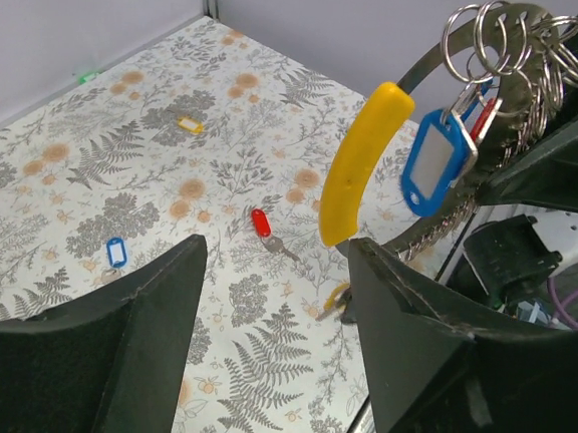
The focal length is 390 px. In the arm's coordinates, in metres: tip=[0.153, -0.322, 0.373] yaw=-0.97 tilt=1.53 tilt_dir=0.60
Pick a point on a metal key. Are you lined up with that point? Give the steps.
Metal key: at (273, 243)
Where the gripper would land if lowered vertically: (248, 410)
Gap right in the image ≈ 0.024 m
Gap up in the image ≈ 0.214 m
Image right, in the arm's axes = (cos(yaw), sin(yaw)) = (cos(-0.97), sin(-0.97)) = (0.565, -0.825)
Image up, in the arm's axes = (-sin(yaw), cos(yaw)) = (0.825, 0.565)
Move = gap right * image right + gap up * image up = 0.024 * (0.565, -0.825) + 0.214 * (0.825, 0.565) = (0.190, 0.101) m
Goal = tip + move = (0.153, -0.322) + (0.190, 0.101) = (0.343, -0.221) m
Distance to move = sqrt(0.190^2 + 0.101^2) = 0.215 m
Lined up (within 0.02 m)? 0.215 >= 0.02, so no
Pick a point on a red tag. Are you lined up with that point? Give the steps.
Red tag: at (259, 220)
Where the gripper would land if lowered vertically: (248, 410)
Gap right in the image ≈ 0.002 m
Gap up in the image ≈ 0.249 m
Image right, in the arm's axes = (cos(yaw), sin(yaw)) = (cos(-0.97), sin(-0.97)) = (0.565, -0.825)
Image up, in the arm's axes = (-sin(yaw), cos(yaw)) = (0.825, 0.565)
Move = gap right * image right + gap up * image up = 0.002 * (0.565, -0.825) + 0.249 * (0.825, 0.565) = (0.207, 0.139) m
Goal = tip + move = (0.153, -0.322) + (0.207, 0.139) = (0.360, -0.183) m
Distance to move = sqrt(0.207^2 + 0.139^2) = 0.249 m
Lined up (within 0.02 m)? 0.249 >= 0.02, so no
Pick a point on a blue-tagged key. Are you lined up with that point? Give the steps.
Blue-tagged key: at (116, 252)
Where the gripper would land if lowered vertically: (248, 410)
Gap right in the image ≈ -0.190 m
Gap up in the image ≈ 0.190 m
Image right, in the arm's axes = (cos(yaw), sin(yaw)) = (cos(-0.97), sin(-0.97)) = (0.565, -0.825)
Image up, in the arm's axes = (-sin(yaw), cos(yaw)) = (0.825, 0.565)
Move = gap right * image right + gap up * image up = -0.190 * (0.565, -0.825) + 0.190 * (0.825, 0.565) = (0.049, 0.264) m
Goal = tip + move = (0.153, -0.322) + (0.049, 0.264) = (0.202, -0.058) m
Distance to move = sqrt(0.049^2 + 0.264^2) = 0.269 m
Lined up (within 0.02 m)? 0.269 >= 0.02, so no
